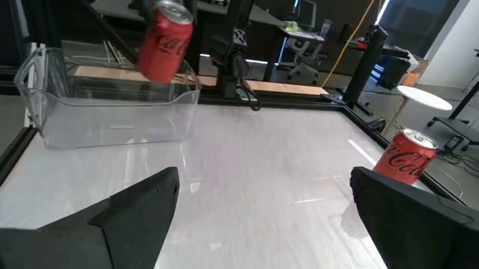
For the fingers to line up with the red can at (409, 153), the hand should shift ten inches right.
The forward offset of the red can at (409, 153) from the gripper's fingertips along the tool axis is ten inches.
